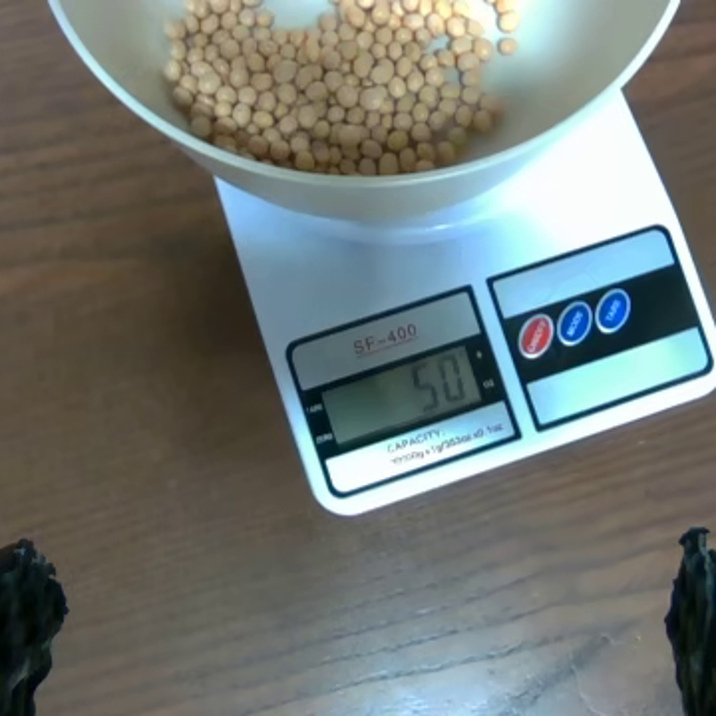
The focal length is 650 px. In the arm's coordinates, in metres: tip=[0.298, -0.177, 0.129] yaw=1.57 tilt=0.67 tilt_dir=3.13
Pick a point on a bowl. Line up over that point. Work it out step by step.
Bowl: at (585, 38)
Spot straight below the gripper: (357, 535)
Gap right in the picture ≈ 0.070 m
Gap up in the picture ≈ 0.156 m
Picture right, in the arm's axes = (cos(yaw), sin(yaw)) = (cos(1.57), sin(1.57)) = (0.001, 1.000)
Picture up, in the arm's axes = (-sin(yaw), cos(yaw)) = (-1.000, 0.001)
Move = gap right × picture right + gap up × picture up = 0.070 × (0.001, 1.000) + 0.156 × (-1.000, 0.001) = (-0.156, 0.070) m
Goal = tip + move = (0.298, -0.177) + (-0.156, 0.070) = (0.142, -0.107) m
Length of the move = √((-0.156)² + 0.070²) = 0.171 m
Lined up before moving (within 0.02 m)? 0.171 ≥ 0.02, so no
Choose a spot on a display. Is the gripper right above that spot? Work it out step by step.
Display: at (416, 390)
Spot straight below the gripper: (357, 535)
Gap right in the picture ≈ 0.020 m
Gap up in the picture ≈ 0.049 m
Picture right, in the arm's axes = (cos(yaw), sin(yaw)) = (cos(1.57), sin(1.57)) = (0.001, 1.000)
Picture up, in the arm's axes = (-sin(yaw), cos(yaw)) = (-1.000, 0.001)
Move = gap right × picture right + gap up × picture up = 0.020 × (0.001, 1.000) + 0.049 × (-1.000, 0.001) = (-0.049, 0.020) m
Goal = tip + move = (0.298, -0.177) + (-0.049, 0.020) = (0.249, -0.157) m
Length of the move = √((-0.049)² + 0.020²) = 0.053 m
Lined up (within 0.02 m)? 0.053 ≥ 0.02, so no
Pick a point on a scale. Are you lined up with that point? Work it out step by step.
Scale: at (484, 331)
Spot straight below the gripper: (357, 535)
Gap right in the picture ≈ 0.043 m
Gap up in the picture ≈ 0.070 m
Picture right, in the arm's axes = (cos(yaw), sin(yaw)) = (cos(1.57), sin(1.57)) = (0.001, 1.000)
Picture up, in the arm's axes = (-sin(yaw), cos(yaw)) = (-1.000, 0.001)
Move = gap right × picture right + gap up × picture up = 0.043 × (0.001, 1.000) + 0.070 × (-1.000, 0.001) = (-0.070, 0.043) m
Goal = tip + move = (0.298, -0.177) + (-0.070, 0.043) = (0.228, -0.134) m
Length of the move = √((-0.070)² + 0.043²) = 0.082 m
Lined up (within 0.02 m)? 0.082 ≥ 0.02, so no
